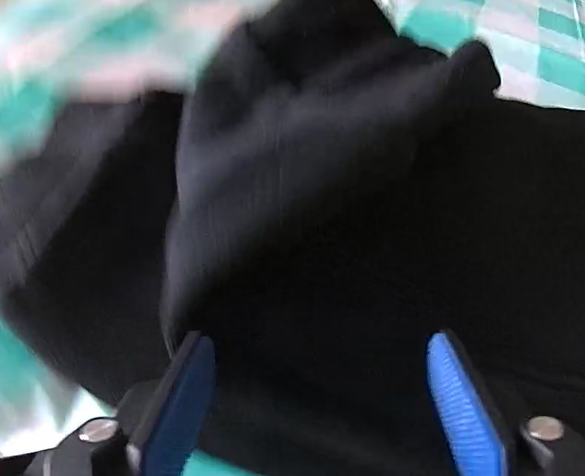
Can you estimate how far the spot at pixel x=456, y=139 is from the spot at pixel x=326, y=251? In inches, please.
That's roughly 3.5 in.
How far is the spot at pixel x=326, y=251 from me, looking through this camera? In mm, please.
Roughly 178 mm.
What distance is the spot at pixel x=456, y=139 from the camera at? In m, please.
I'd estimate 0.208 m.
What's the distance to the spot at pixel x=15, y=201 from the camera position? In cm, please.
20.1 cm from the camera.
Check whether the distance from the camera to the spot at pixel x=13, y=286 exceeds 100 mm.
Yes.
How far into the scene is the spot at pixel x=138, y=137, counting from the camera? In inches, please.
Depth: 8.4 in.
